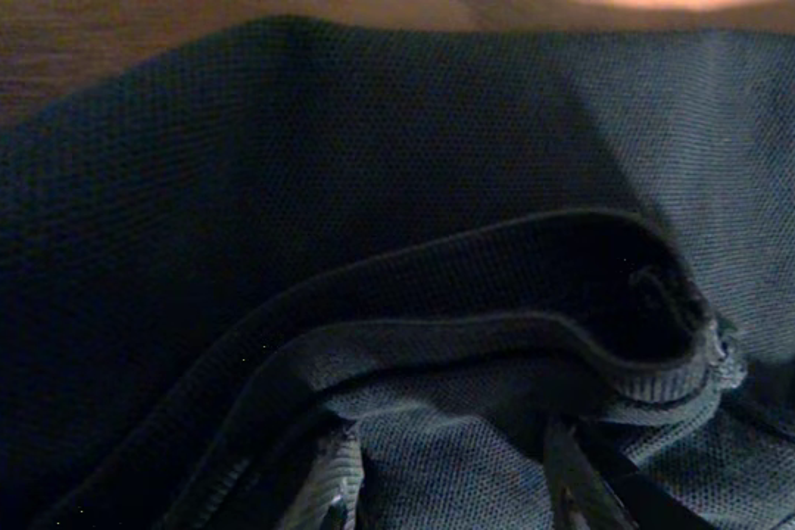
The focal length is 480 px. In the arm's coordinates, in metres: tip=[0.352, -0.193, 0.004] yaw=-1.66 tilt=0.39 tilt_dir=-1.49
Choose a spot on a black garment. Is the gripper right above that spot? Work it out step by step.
Black garment: pixel (309, 145)
Going straight down, the gripper lands at: (448, 435)
Offset right in the picture ~ -0.020 m
Offset up in the picture ~ 0.056 m
Picture right, in the arm's axes = (cos(yaw), sin(yaw)) = (cos(-1.66), sin(-1.66)) = (-0.089, -0.996)
Picture up, in the arm's axes = (-sin(yaw), cos(yaw)) = (0.996, -0.089)
Move = offset right * picture right + offset up * picture up = -0.020 * (-0.089, -0.996) + 0.056 * (0.996, -0.089) = (0.058, 0.015) m
Target = tip + move = (0.352, -0.193) + (0.058, 0.015) = (0.410, -0.178) m
Length of the move = sqrt(0.058**2 + 0.015**2) = 0.060 m
Lined up (within 0.02 m)? 0.060 >= 0.02, so no
